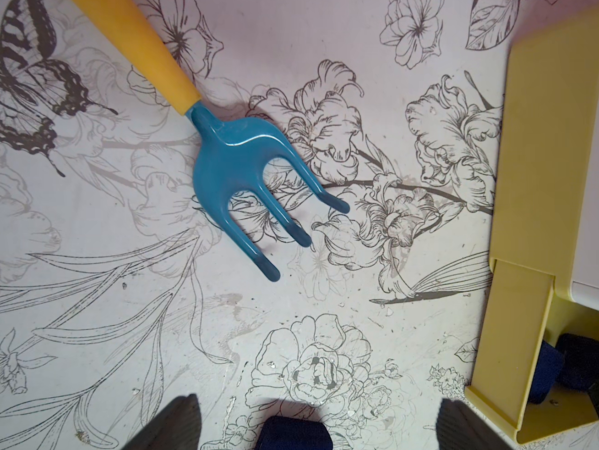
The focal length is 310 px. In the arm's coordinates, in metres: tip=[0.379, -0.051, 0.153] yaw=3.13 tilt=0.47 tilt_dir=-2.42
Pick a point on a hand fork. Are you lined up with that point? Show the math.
Hand fork: at (242, 144)
Spot straight below the gripper: (252, 283)
Gap right in the picture ≈ -0.006 m
Gap up in the picture ≈ 0.092 m
Picture right, in the arm's axes = (cos(yaw), sin(yaw)) = (cos(3.13), sin(3.13)) = (-1.000, 0.012)
Picture up, in the arm's axes = (-sin(yaw), cos(yaw)) = (-0.012, -1.000)
Move = gap right × picture right + gap up × picture up = -0.006 × (-1.000, 0.012) + 0.092 × (-0.012, -1.000) = (0.005, -0.092) m
Goal = tip + move = (0.379, -0.051) + (0.005, -0.092) = (0.384, -0.143) m
Length of the move = √(0.005² + (-0.092)²) = 0.092 m
Lined up (within 0.02 m)? 0.092 ≥ 0.02, so no
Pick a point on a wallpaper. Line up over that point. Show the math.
Wallpaper: at (83, 304)
Spot straight below the gripper: (252, 283)
Gap right in the picture ≈ -0.106 m
Gap up in the picture ≈ -0.003 m
Picture right, in the arm's axes = (cos(yaw), sin(yaw)) = (cos(3.13), sin(3.13)) = (-1.000, 0.012)
Picture up, in the arm's axes = (-sin(yaw), cos(yaw)) = (-0.012, -1.000)
Move = gap right × picture right + gap up × picture up = -0.106 × (-1.000, 0.012) + (-0.003) × (-0.012, -1.000) = (0.106, 0.002) m
Goal = tip + move = (0.379, -0.051) + (0.106, 0.002) = (0.485, -0.049) m
Length of the move = √(0.106² + 0.002²) = 0.106 m
Already lined up (within 0.02 m)? 0.106 ≥ 0.02, so no
